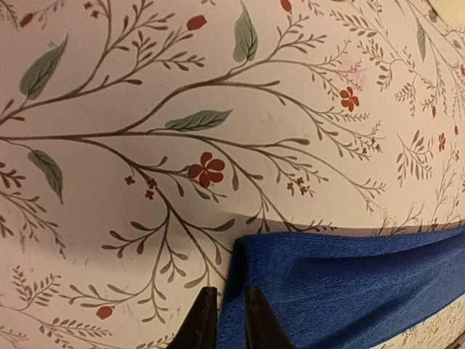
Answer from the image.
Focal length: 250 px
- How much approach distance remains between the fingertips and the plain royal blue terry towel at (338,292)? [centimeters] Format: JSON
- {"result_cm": 2.7}
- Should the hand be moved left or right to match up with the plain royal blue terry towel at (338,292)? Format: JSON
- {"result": "right"}
